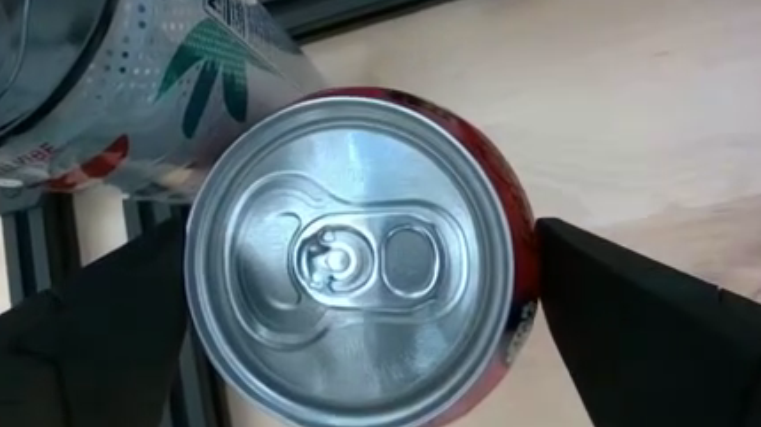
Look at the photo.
1. Please say distance from gripper finger tip until the red can at <343, 291>. Tell me briefly.
It measures 0.9 inches.
